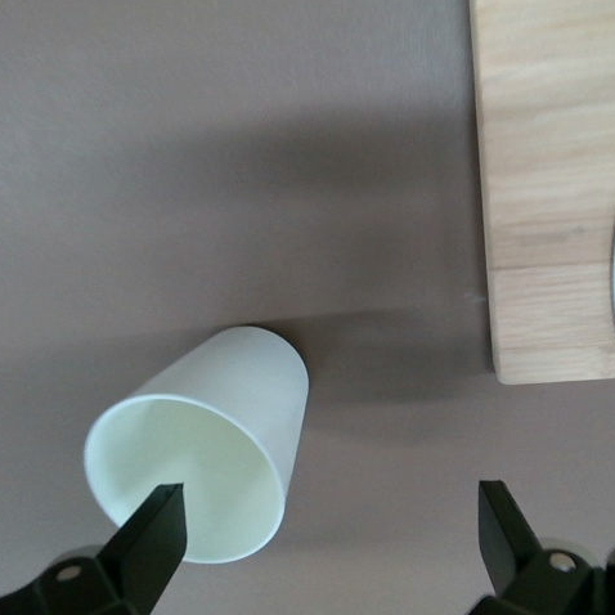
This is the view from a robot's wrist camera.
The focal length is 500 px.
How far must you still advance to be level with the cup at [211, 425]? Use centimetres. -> 7
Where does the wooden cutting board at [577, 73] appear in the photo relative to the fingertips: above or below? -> Above.
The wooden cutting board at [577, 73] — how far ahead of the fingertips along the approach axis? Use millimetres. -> 27
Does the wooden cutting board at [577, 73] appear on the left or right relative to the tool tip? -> right
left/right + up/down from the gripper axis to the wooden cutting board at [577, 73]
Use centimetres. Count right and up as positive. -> [9, 14]
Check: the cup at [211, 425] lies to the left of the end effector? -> Yes.
